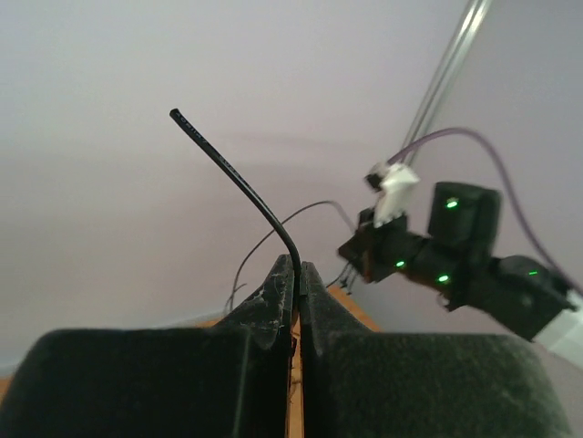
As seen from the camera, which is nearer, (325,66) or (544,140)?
(325,66)

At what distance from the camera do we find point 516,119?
2.305 feet

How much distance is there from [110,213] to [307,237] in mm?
451

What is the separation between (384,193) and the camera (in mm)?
431

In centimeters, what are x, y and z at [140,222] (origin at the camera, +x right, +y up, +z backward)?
(-25.5, 0.0, -57.7)

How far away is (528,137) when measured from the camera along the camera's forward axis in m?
0.688

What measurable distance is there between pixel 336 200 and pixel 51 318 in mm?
607

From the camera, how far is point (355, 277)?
106.3 cm

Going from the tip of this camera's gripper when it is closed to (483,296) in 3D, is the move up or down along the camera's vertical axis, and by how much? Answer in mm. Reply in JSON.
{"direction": "down", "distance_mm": 57}

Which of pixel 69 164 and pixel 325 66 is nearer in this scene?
pixel 69 164

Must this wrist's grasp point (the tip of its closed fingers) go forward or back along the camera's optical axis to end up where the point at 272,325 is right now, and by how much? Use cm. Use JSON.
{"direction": "back", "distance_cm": 6.9}

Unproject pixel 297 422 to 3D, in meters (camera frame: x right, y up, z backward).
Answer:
(0.000, -0.040, -0.071)

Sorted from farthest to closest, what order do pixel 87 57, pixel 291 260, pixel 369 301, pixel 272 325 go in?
1. pixel 369 301
2. pixel 87 57
3. pixel 291 260
4. pixel 272 325

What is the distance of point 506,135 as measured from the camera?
2.358ft

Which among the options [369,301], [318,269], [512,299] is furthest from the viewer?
[369,301]

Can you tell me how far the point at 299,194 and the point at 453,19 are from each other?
1.614ft

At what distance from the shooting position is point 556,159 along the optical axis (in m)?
0.656

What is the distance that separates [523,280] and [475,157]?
50.2cm

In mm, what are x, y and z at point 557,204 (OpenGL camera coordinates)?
(490, 33, -660)

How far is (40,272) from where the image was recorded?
52.5cm

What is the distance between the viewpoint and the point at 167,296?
0.699 metres

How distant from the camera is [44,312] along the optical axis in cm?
56.2

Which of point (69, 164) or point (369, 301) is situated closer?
point (69, 164)

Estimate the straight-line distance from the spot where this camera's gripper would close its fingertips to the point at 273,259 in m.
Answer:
0.689

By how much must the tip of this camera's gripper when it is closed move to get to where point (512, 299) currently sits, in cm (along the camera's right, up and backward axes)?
(21.1, -5.7, -19.4)

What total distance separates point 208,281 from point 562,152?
728 mm

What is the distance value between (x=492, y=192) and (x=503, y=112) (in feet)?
1.519
